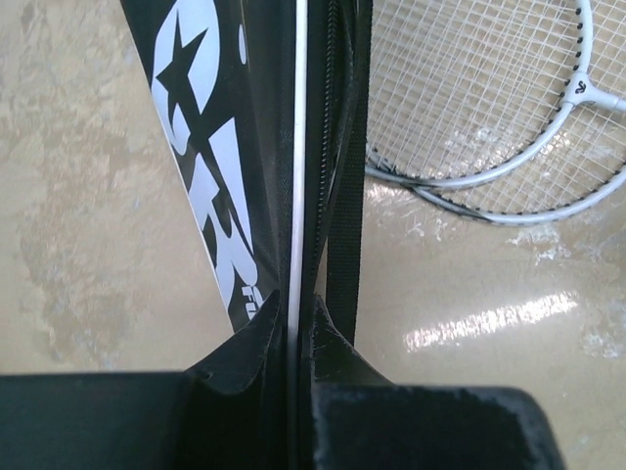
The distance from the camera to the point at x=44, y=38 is 0.310 metres.
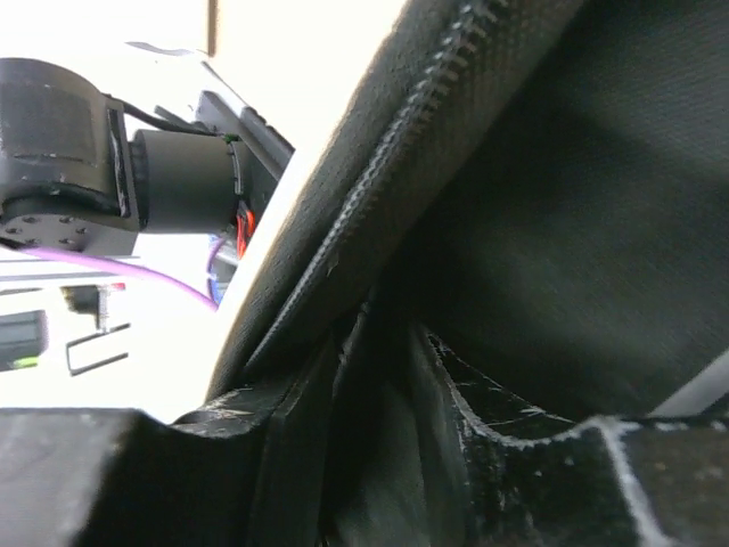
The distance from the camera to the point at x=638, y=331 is 0.111 metres.
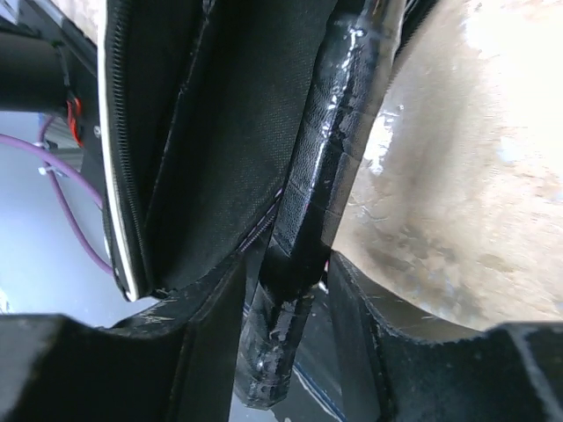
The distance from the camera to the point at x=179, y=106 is 0.171 metres.
